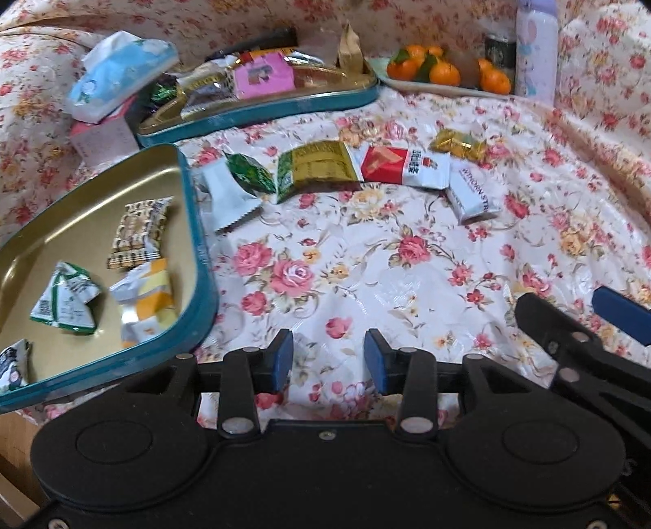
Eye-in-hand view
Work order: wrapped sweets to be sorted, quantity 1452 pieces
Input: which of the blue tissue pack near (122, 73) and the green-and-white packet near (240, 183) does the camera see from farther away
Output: blue tissue pack
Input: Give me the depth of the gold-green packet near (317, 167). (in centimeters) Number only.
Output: 22.4
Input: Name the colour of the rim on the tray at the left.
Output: Teal blue
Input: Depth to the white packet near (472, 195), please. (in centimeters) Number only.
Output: 20.6
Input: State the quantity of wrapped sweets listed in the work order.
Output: 1452 pieces
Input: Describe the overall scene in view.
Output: A black gripper with blue-tipped fingers reaches over a table covered with a floral cloth. Small wrapped packets lie in a row on the cloth and in a tray on the left. Behind them are another tray of items, a plate of orange fruit, a pack of wipes or tissues and a tall bottle.
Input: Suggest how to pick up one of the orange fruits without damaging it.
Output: Grip it gently around the sides
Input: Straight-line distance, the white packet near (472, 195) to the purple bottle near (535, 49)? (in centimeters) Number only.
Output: 29.4
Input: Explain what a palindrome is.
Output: A palindrome is a word or phrase that reads the same forwards and backwards.
